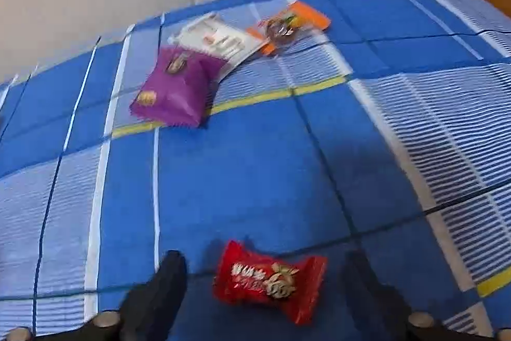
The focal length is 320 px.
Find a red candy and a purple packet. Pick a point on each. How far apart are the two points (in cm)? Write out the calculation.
Red candy: at (248, 275), depth ~ 11.9 cm
Purple packet: at (173, 94), depth ~ 18.8 cm
Offset in the image plane ~ 10.1 cm
Depth offset = 18.8 - 11.9 = 6.9 cm
Total distance = sqrt(offset in the image plane**2 + depth offset**2) = sqrt(10.1**2 + 6.9**2) = 12.2 cm
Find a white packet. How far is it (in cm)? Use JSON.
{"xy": [207, 34], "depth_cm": 24.7}
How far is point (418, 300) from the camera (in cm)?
11.7
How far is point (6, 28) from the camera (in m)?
0.286
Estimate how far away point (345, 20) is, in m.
0.260
